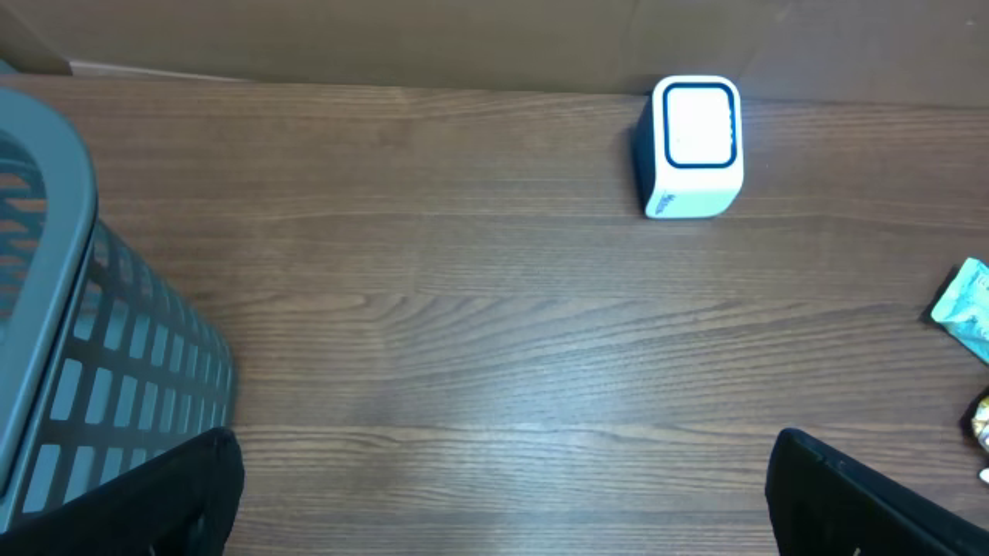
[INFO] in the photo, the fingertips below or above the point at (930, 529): Above
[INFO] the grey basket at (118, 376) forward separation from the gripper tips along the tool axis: 13.9 centimetres
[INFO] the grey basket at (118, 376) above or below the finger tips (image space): Above
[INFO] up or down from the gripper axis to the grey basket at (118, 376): Down
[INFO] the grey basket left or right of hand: Left
